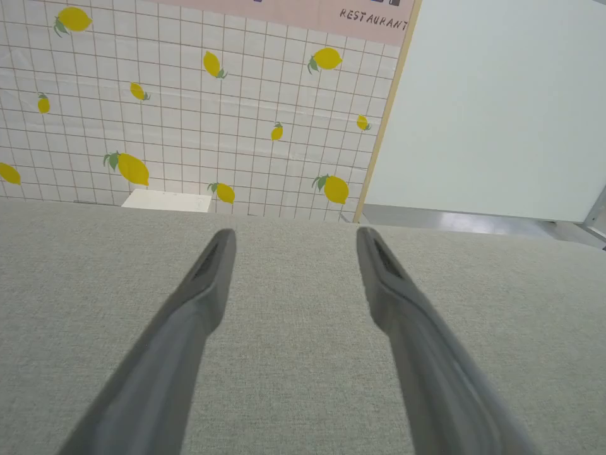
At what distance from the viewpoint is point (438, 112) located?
3.562 ft

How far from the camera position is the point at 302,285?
1.030ft

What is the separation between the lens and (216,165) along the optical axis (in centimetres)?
88.0

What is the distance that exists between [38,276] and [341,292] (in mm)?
285

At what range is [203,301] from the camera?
0.283ft

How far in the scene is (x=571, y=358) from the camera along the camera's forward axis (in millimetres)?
293

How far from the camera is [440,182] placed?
1.238 metres

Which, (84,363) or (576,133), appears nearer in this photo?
(84,363)

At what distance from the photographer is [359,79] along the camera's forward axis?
32.15 inches

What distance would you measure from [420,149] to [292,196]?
531 mm

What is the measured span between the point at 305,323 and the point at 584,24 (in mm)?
1401

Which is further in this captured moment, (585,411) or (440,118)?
(440,118)

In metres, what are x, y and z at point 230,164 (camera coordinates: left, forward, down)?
(0.211, 0.886, -0.184)

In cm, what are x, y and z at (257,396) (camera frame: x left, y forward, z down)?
(3.1, 21.1, 11.4)

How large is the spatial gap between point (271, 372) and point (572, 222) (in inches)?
69.98

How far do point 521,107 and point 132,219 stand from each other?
1.313 meters

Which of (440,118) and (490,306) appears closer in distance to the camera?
(490,306)

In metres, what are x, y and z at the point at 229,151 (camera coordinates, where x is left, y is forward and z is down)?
(0.210, 0.865, -0.216)

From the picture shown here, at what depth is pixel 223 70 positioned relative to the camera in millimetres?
754

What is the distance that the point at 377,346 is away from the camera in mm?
265

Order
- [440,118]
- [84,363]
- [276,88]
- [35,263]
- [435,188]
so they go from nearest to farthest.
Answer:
[84,363], [35,263], [276,88], [440,118], [435,188]

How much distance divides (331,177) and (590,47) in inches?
40.16

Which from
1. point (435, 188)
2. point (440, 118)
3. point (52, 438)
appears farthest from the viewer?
point (435, 188)
